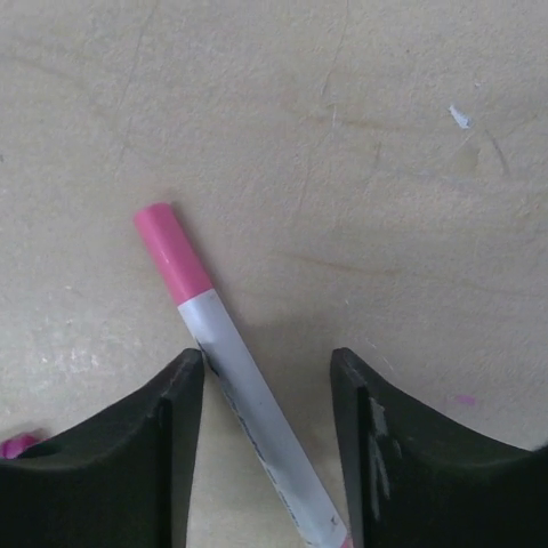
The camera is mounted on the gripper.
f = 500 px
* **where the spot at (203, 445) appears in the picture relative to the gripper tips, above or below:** below
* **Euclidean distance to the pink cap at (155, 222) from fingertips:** 5cm
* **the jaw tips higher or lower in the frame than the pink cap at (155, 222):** lower
